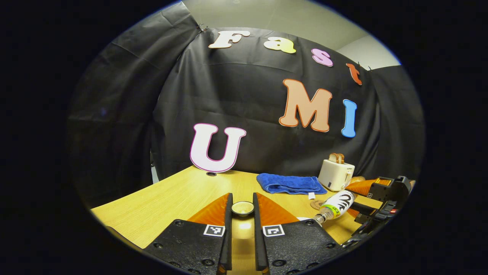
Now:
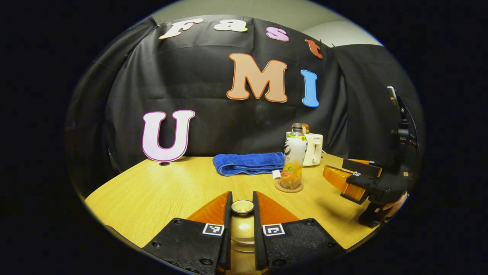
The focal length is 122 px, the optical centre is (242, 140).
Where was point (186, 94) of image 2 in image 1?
[240, 113]
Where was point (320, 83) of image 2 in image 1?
[358, 112]
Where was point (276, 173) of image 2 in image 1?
[311, 194]
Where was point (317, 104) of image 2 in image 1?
[353, 134]
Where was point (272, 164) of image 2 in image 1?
[308, 187]
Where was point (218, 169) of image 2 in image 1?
[265, 187]
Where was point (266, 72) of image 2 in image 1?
[314, 101]
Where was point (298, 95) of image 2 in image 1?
[339, 125]
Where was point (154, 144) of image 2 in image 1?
[203, 154]
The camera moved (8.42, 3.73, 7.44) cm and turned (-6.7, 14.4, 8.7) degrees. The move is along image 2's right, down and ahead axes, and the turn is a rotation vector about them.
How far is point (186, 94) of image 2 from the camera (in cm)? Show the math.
Match in image 1: (240, 113)
Lens distortion: too large to triangulate
Depth ≈ 53.4 cm
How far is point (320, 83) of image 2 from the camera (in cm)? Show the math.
Match in image 1: (358, 112)
Lens distortion: too large to triangulate
Depth ≈ 57.9 cm
